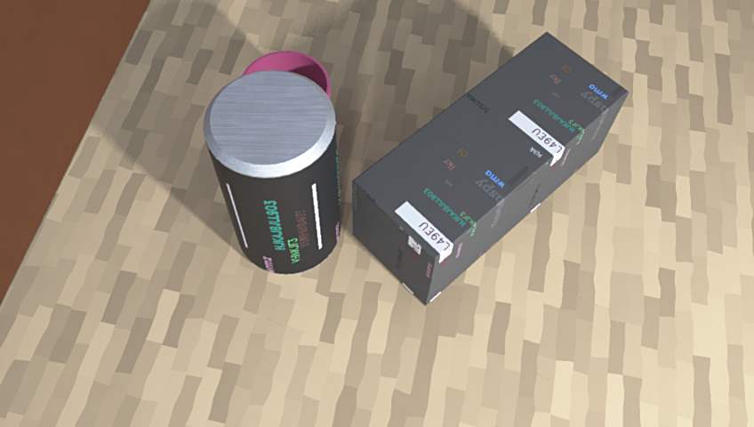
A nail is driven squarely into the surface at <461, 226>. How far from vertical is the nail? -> 0 deg.
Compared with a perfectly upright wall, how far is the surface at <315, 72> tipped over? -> 2 deg.
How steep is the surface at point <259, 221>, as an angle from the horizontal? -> 90 deg.
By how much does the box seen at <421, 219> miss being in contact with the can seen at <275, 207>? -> 0.8cm.
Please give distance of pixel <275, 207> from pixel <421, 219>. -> 8.0cm.
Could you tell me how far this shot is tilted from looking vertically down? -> 29 deg.
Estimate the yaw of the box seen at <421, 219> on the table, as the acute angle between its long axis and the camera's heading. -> 45 deg.
